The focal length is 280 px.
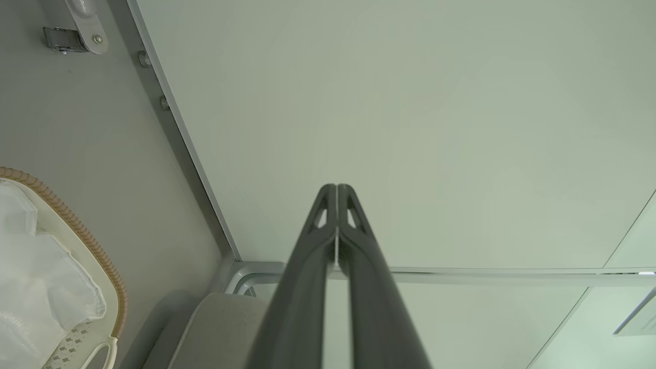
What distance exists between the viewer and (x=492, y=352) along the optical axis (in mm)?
1084

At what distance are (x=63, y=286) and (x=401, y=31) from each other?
66.2cm

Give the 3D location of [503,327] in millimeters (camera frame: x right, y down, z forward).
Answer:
(635, 519, 981)

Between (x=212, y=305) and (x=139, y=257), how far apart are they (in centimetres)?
20.0

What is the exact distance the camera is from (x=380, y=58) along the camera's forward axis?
1.655 ft

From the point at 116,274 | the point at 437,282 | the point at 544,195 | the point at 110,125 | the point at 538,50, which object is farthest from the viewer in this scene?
the point at 437,282

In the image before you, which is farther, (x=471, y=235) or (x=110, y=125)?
(x=471, y=235)

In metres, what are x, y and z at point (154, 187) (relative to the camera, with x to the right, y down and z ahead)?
(-0.413, 0.008, 0.650)

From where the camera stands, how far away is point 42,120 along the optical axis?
40.9cm

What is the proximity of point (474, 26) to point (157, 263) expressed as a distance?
828 mm

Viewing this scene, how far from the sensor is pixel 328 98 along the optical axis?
563 mm

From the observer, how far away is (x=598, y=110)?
0.502 m

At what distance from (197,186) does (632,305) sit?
1.515m

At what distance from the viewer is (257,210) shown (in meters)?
0.772

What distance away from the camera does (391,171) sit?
647 mm

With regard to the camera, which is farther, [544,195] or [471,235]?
[471,235]

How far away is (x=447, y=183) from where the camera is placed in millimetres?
649

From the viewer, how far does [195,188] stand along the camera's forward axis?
80.7 centimetres

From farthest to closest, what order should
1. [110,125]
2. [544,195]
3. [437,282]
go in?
[437,282] > [544,195] > [110,125]

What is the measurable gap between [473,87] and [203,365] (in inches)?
29.87

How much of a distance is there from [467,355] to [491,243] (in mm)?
661

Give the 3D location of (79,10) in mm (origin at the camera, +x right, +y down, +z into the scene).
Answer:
(-377, -263, 387)

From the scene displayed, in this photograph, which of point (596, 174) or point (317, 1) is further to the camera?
point (596, 174)
